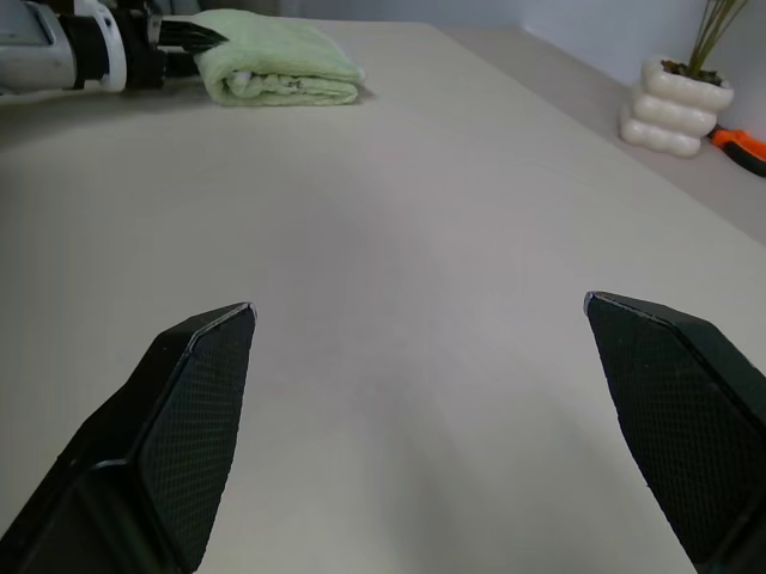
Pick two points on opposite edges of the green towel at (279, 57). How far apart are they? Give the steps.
Actual size ≈ 15.0 cm
Endpoints: (195, 57), (347, 57)
Size in the image = 347 - 195 = 152 px
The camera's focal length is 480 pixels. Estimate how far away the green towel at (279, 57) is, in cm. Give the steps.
Distance from the camera = focal length · actual size / size in the image = 480 · 15.0 / 152 = 47.4 cm
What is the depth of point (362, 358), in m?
0.242
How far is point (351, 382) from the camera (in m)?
0.231
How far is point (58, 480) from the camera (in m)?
0.054
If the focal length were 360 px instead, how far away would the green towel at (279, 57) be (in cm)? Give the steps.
Distance from the camera = focal length · actual size / size in the image = 360 · 15.0 / 152 = 35.5 cm
